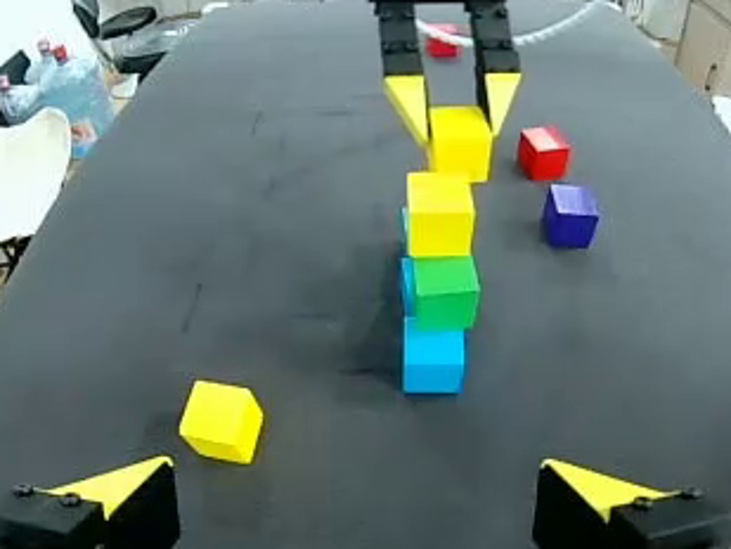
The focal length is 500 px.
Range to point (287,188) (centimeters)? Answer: 38.7
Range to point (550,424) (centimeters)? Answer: 24.5
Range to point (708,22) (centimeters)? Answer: 149.5
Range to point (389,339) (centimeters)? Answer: 28.9
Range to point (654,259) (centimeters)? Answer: 31.7
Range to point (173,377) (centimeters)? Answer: 27.8
